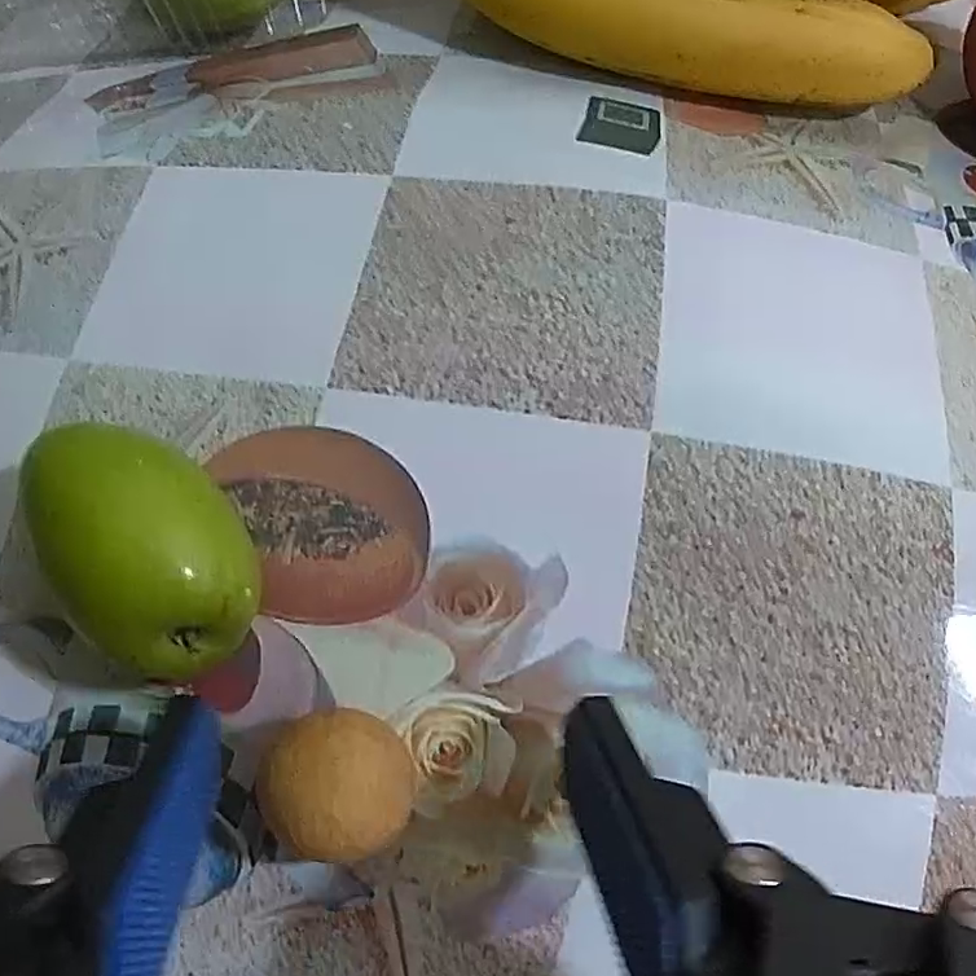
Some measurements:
Prompt: Choose which is longer in real life, the green fruit at (145, 552) or the small tan round fruit at (339, 774).
Response: green fruit

Prompt: Is the green fruit at (145, 552) sitting left or right of the small tan round fruit at (339, 774) in the photo?
Response: left

Prompt: In the displayed image, does the small tan round fruit at (339, 774) lie down or up relative to the green fruit at (145, 552)?
Response: down

